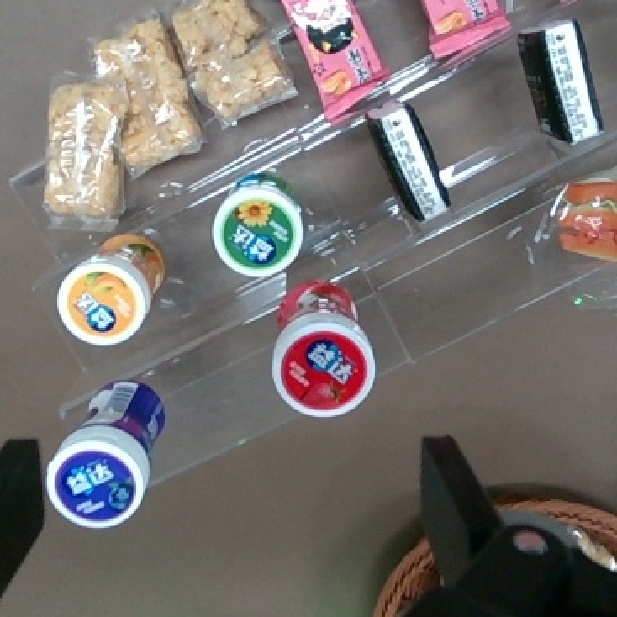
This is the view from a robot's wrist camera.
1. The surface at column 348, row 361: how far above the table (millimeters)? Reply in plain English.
It's 233 millimetres up.
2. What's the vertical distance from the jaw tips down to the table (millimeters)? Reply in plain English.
The tips are 413 millimetres up.
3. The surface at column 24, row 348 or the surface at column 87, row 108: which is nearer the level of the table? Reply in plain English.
The surface at column 24, row 348 is lower.
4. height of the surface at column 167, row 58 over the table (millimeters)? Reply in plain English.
Its height is 37 millimetres.
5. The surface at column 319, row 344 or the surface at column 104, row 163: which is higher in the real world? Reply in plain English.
The surface at column 319, row 344 is higher.
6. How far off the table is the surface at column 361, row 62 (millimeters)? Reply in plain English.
Its height is 65 millimetres.
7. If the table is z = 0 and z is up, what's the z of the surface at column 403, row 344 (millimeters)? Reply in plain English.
It's 0 millimetres up.
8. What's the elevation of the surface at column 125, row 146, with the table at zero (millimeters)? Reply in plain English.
Its height is 48 millimetres.
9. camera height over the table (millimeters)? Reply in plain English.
It's 555 millimetres up.
